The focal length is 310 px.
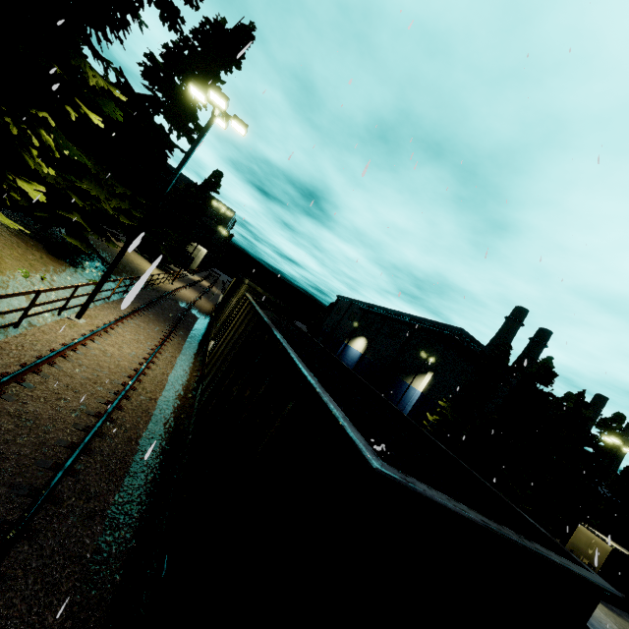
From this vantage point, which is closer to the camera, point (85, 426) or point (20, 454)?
point (20, 454)

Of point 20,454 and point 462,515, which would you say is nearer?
point 462,515

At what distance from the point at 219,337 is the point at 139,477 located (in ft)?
21.3

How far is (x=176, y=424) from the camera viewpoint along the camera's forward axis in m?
9.54

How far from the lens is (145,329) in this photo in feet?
51.1

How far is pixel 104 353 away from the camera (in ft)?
35.7

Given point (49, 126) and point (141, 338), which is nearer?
point (49, 126)

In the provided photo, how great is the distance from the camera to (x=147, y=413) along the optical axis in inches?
366

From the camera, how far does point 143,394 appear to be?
999 centimetres

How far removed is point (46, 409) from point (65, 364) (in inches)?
92.3

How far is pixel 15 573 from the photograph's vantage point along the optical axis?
4.07 meters

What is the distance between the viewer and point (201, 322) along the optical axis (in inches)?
984

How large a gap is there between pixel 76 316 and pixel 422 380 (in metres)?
43.7

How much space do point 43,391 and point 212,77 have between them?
18.5m

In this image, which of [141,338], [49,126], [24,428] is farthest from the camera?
[141,338]

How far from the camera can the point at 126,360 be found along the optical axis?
11375mm

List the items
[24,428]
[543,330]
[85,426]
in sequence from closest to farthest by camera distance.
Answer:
[24,428] < [85,426] < [543,330]

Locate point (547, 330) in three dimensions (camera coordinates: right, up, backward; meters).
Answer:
(43.74, -3.04, -58.94)

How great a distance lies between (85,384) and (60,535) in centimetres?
469

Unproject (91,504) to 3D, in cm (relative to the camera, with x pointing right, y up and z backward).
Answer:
(-398, -340, -562)

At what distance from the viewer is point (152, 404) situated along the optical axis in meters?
9.90

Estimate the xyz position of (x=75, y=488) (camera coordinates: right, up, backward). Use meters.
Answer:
(-4.29, -3.13, -5.64)

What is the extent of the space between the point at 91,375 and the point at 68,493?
4.52 m
